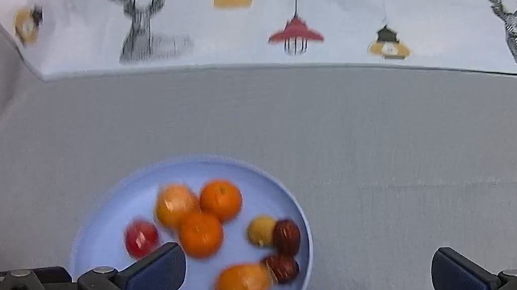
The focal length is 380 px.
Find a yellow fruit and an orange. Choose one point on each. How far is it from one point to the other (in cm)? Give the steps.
Yellow fruit: pixel (260, 230), depth ≈ 30.1 cm
Orange: pixel (220, 198), depth ≈ 31.1 cm
Gap across the image ≈ 4.2 cm
Depth gap = 31.1 - 30.1 = 1.0 cm
Straight-line distance = √(gap across the image² + depth gap²) = √(4.2² + 1.0²) = 4.3 cm
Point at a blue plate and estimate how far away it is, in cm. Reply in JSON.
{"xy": [99, 241], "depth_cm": 29.7}
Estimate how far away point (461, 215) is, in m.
0.34
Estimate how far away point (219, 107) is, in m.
0.45
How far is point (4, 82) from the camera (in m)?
0.42
